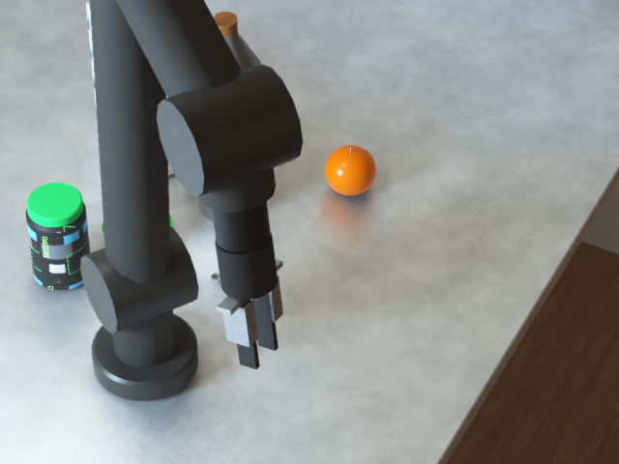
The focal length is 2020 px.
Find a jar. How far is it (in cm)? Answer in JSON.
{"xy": [57, 235], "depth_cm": 251.2}
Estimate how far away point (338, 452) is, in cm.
240.1
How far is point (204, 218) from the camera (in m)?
2.684
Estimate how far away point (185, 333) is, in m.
2.489
